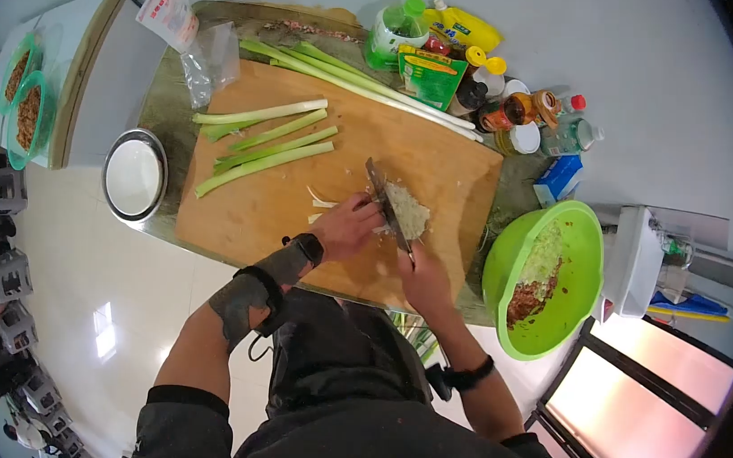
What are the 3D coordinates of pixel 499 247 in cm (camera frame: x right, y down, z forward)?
(28.8, 4.3, 54.7)

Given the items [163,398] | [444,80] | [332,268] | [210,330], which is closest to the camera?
[163,398]

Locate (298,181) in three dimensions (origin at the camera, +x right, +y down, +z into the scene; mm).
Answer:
(-131, -91, 513)

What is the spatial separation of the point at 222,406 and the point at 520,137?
673 mm

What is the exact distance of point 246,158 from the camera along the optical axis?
1.586 feet

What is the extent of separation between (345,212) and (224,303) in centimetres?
26.6

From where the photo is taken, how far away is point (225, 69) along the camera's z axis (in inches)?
17.73

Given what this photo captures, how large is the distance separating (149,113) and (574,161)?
3.520ft

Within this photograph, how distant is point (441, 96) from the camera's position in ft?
1.592

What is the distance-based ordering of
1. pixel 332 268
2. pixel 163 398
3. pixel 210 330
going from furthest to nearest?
pixel 332 268, pixel 210 330, pixel 163 398

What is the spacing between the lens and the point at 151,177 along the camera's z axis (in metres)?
0.464

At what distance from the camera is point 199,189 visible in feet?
1.564

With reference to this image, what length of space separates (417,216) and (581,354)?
239.8 centimetres

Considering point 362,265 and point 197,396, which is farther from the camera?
point 362,265

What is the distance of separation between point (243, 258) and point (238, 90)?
34.3 centimetres

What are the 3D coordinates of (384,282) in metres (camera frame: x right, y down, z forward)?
(0.038, 0.115, 0.583)

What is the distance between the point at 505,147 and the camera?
57.0 cm

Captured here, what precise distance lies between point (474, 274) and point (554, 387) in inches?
86.89

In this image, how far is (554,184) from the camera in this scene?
1.851ft

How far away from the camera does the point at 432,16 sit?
14.66 inches

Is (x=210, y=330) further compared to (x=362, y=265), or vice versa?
(x=362, y=265)

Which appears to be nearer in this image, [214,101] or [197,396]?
[197,396]

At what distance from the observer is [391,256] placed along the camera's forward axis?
1.868 ft
